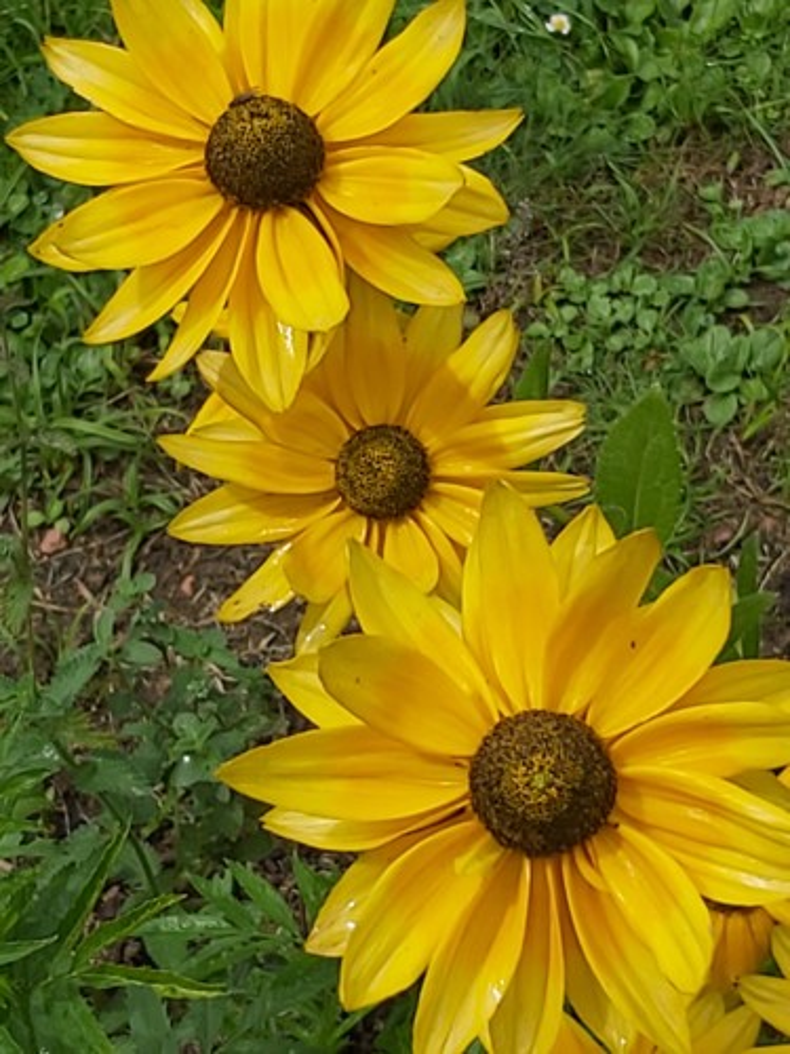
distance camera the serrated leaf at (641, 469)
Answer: 509 millimeters
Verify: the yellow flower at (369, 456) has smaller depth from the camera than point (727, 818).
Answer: no
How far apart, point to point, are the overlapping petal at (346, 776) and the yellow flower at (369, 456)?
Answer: 86 millimeters
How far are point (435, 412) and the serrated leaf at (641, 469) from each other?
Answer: 40 millimeters
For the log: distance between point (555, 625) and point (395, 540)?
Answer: 70 millimeters
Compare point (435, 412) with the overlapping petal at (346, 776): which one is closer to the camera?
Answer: the overlapping petal at (346, 776)
